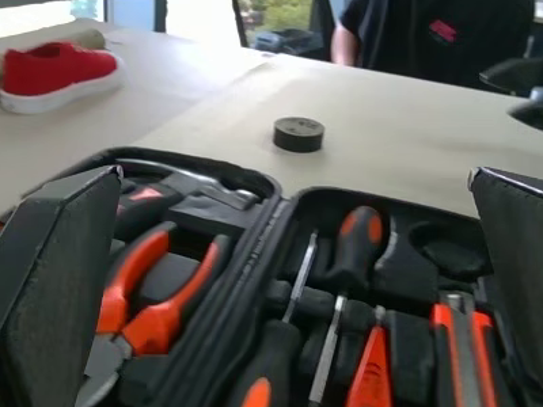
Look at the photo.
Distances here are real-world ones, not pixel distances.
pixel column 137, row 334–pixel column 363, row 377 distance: 9.8 centimetres.
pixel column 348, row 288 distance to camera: 29.3 centimetres.
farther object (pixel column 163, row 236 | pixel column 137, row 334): Pixel column 163, row 236.
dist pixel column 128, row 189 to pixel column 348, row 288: 15.5 centimetres.
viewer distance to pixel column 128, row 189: 34.8 centimetres.
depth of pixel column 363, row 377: 23.6 centimetres.
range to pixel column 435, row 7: 98.0 centimetres.
